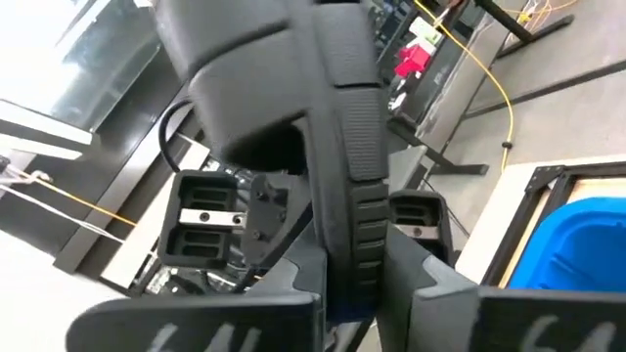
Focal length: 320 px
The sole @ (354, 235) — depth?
0.08 m

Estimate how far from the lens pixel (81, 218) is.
2.78 m

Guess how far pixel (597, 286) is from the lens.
0.31 m

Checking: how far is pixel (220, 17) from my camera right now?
0.08 m

